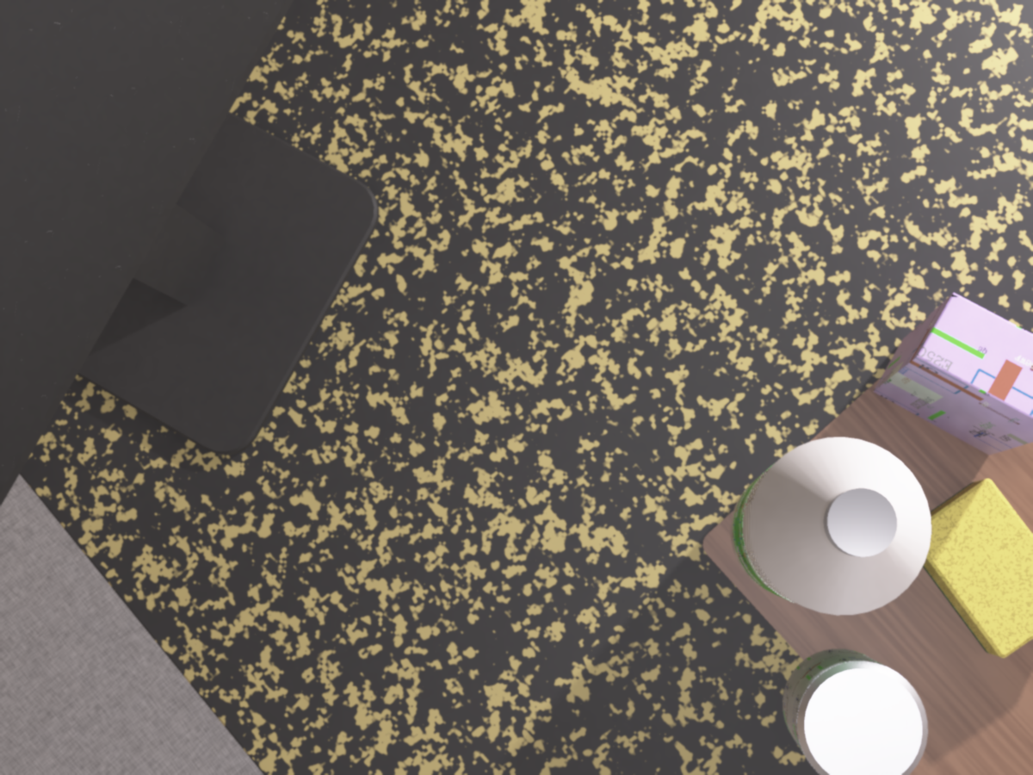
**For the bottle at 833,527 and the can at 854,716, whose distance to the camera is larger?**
the can

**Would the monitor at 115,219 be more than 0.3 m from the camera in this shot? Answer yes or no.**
yes

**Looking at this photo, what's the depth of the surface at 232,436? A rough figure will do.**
0.93 m

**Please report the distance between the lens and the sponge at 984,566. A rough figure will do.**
0.83 m

